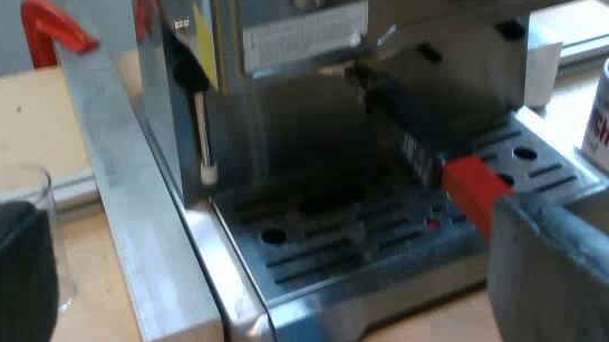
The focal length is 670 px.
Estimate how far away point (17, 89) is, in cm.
76.2
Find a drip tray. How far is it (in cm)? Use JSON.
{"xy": [305, 234], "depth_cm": 48.6}
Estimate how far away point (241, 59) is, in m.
0.332
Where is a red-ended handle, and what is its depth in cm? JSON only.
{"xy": [471, 183], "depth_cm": 32.3}
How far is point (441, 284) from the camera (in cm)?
47.3
